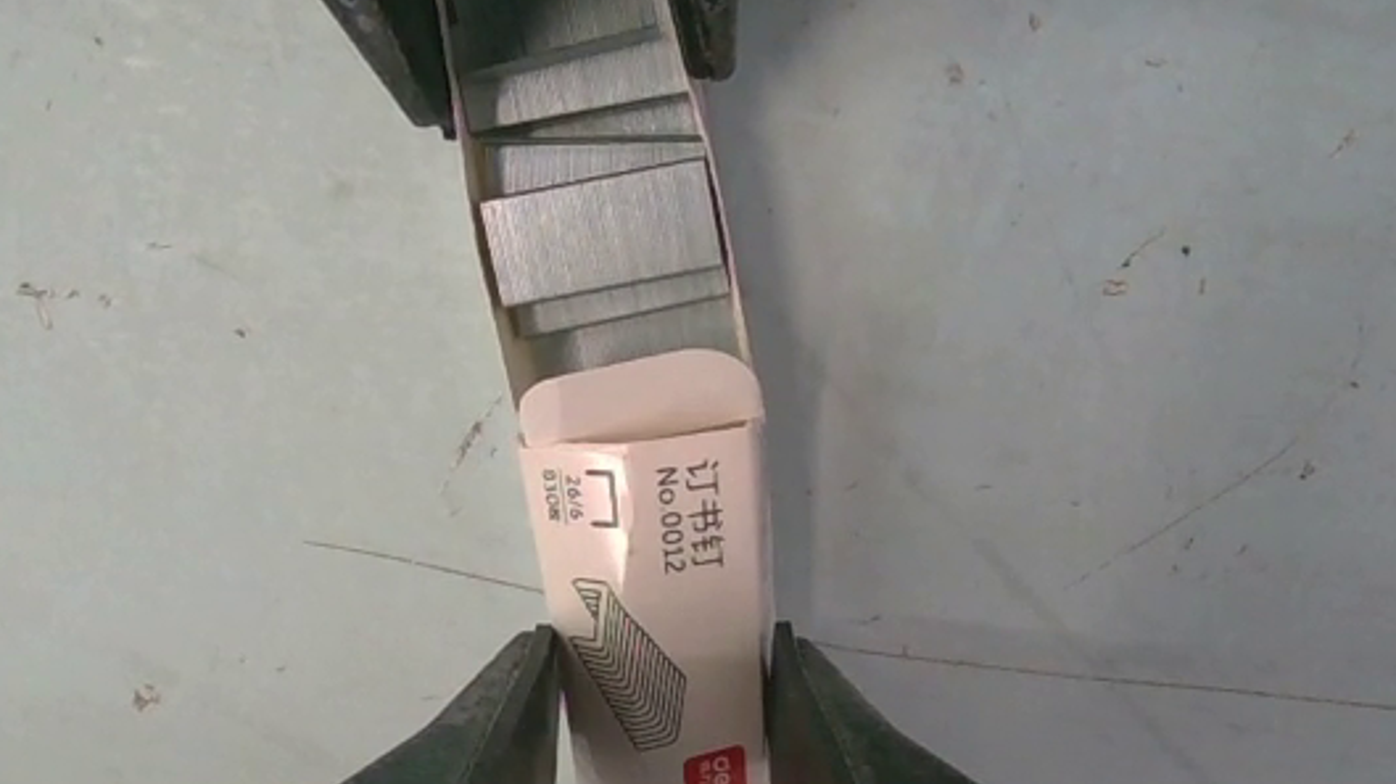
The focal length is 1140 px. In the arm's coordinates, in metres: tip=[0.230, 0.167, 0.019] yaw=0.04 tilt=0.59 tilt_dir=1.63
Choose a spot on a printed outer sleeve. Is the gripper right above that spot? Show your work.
Printed outer sleeve: pixel (655, 555)
Spot straight below the gripper: (659, 657)
Error right in the image ≈ 0.000 m
Error up in the image ≈ 0.018 m
Image right, in the arm's axes = (cos(yaw), sin(yaw)) = (cos(0.04), sin(0.04)) = (0.999, 0.040)
Image up, in the arm's axes = (-sin(yaw), cos(yaw)) = (-0.040, 0.999)
Move = error right × image right + error up × image up = 0.000 × (0.999, 0.040) + 0.018 × (-0.040, 0.999) = (-0.001, 0.018) m
Target = tip + move = (0.230, 0.167) + (-0.001, 0.018) = (0.229, 0.185) m
Length of the move = √((-0.001)² + 0.018²) = 0.018 m
Lined up (within 0.02 m)? 0.018 < 0.02, so yes
